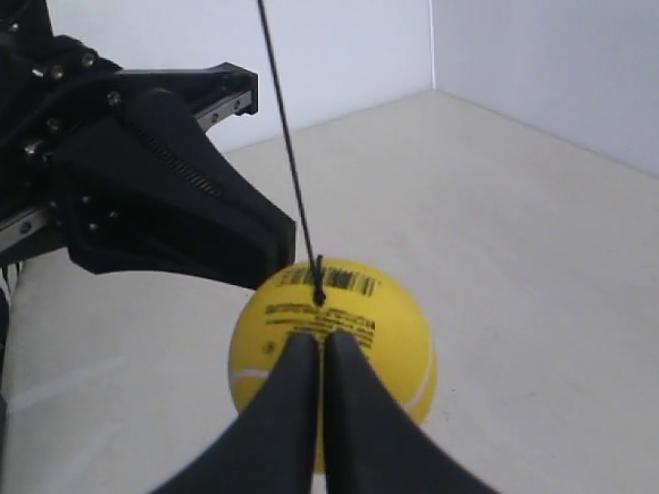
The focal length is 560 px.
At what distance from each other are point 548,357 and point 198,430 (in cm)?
27.0

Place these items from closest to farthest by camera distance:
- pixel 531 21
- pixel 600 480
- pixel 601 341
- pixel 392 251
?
pixel 600 480 → pixel 601 341 → pixel 392 251 → pixel 531 21

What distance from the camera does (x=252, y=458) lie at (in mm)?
72

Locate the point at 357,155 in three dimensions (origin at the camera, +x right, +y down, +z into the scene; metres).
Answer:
(0.041, -0.135, 0.811)

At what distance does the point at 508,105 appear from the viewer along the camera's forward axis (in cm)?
82.3

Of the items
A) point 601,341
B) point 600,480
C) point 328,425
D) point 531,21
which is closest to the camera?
point 328,425

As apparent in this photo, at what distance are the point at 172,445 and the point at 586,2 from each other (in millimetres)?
626

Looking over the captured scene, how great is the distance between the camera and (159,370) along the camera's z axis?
1.600 feet

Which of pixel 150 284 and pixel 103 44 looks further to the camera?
pixel 103 44

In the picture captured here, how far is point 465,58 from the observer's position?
875 millimetres

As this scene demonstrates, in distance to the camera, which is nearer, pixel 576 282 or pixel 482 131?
pixel 576 282

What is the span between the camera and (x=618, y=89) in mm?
637

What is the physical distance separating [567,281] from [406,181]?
265mm

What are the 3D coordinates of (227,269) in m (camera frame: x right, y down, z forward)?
(-0.033, 0.007, 0.181)

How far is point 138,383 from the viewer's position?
47.8 centimetres

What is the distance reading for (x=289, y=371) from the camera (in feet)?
0.317

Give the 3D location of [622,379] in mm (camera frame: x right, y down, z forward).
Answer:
(209, 95, 409)

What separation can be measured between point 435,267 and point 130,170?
0.416 m

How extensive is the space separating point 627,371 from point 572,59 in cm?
42.6

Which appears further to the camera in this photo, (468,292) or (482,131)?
(482,131)

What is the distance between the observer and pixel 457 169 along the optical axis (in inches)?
28.48

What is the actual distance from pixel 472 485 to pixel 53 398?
490 mm

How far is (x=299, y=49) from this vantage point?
84.7 centimetres
